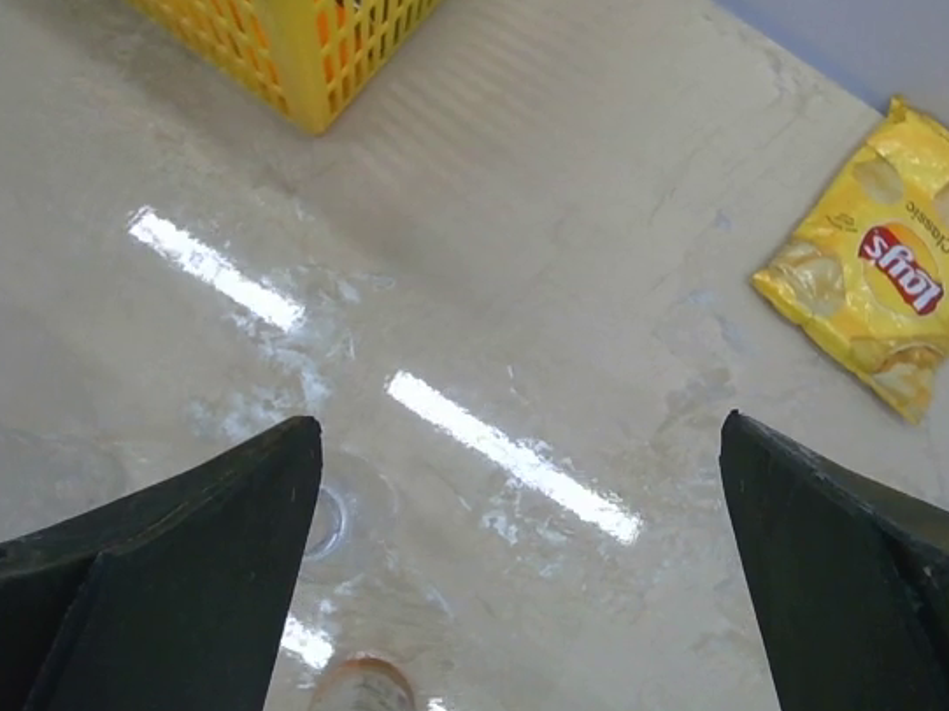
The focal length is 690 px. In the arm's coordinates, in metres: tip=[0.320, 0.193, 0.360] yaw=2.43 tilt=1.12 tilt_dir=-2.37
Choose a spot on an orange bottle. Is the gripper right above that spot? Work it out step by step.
Orange bottle: at (362, 699)
Where the gripper would land: (433, 482)
Gap right in the image ≈ -0.039 m
Gap up in the image ≈ -0.120 m
Image right, in the arm's axes = (cos(yaw), sin(yaw)) = (cos(2.43), sin(2.43)) = (-0.757, 0.653)
Image up, in the arm's axes = (-sin(yaw), cos(yaw)) = (-0.653, -0.757)
Move = gap right × image right + gap up × image up = -0.039 × (-0.757, 0.653) + (-0.120) × (-0.653, -0.757) = (0.108, 0.065) m
New position = tip + move = (0.320, 0.193) + (0.108, 0.065) = (0.428, 0.258) m
Distance to move = √(0.108² + 0.065²) = 0.126 m
Lined up (within 0.02 m)? 0.126 ≥ 0.02, so no
